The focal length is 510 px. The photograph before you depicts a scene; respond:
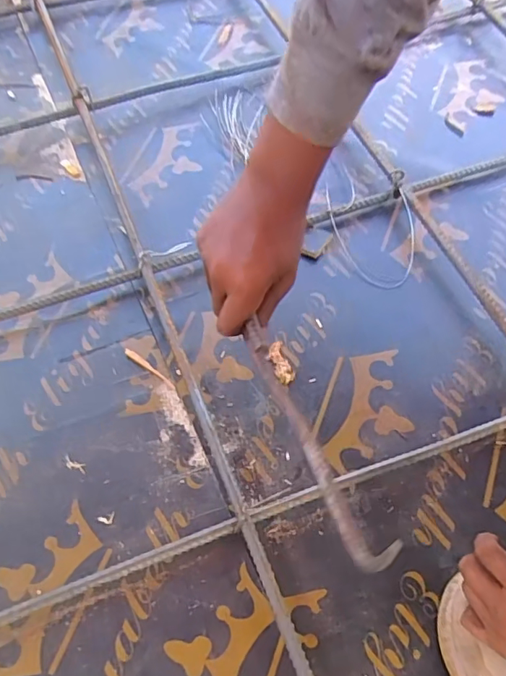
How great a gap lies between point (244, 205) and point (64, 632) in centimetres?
39.3

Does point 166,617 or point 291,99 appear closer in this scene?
point 291,99

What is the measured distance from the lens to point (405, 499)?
0.492m

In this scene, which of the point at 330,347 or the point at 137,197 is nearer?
the point at 330,347

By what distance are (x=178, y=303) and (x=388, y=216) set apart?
0.975ft

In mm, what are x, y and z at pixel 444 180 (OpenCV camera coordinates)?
(243, -191, 727)

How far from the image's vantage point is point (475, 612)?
1.274ft

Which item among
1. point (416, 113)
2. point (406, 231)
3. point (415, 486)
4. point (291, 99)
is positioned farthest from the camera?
point (416, 113)

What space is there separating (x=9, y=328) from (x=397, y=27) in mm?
468

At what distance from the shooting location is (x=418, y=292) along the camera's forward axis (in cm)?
63.8

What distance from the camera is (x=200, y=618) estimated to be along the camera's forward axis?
0.415 m

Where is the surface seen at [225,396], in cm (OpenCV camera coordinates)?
(-3.1, 6.8, 55.2)

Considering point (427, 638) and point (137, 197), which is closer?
point (427, 638)

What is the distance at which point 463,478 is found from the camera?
1.655 ft

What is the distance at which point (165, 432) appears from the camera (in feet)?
1.725

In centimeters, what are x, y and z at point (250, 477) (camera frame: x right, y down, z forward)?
(-0.3, 14.4, 50.1)

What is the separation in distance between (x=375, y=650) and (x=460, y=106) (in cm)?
74.4

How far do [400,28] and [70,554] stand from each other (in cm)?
46.9

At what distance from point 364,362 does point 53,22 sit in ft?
2.423

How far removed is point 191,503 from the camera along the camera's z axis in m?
0.483

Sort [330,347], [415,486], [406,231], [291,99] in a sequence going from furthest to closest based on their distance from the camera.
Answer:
[406,231] → [330,347] → [415,486] → [291,99]

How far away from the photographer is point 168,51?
0.880m

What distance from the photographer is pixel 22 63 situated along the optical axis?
2.771ft
